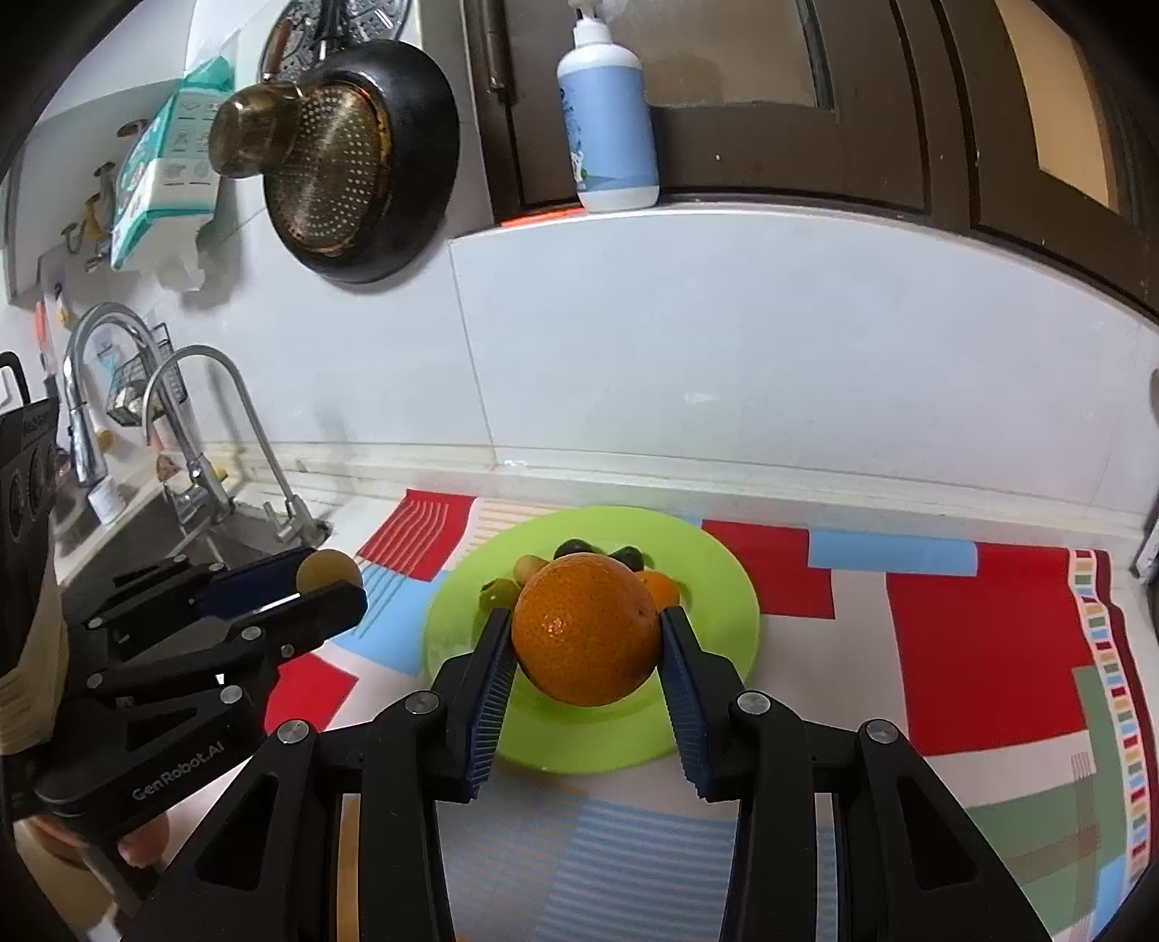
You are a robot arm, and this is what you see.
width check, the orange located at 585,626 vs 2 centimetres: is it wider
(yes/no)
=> yes
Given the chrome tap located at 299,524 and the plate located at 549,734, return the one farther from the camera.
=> the chrome tap
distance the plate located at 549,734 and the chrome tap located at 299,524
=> 36.8 centimetres
